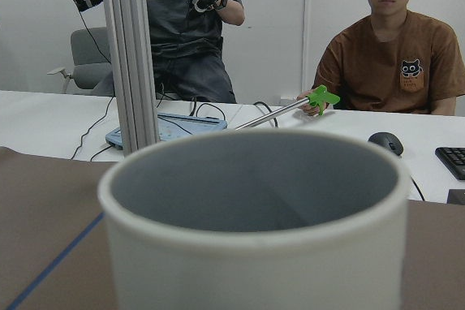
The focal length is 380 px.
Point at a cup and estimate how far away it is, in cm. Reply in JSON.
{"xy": [257, 218], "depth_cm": 16.0}
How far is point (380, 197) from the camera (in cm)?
13.2
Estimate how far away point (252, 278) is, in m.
0.08
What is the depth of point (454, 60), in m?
1.31
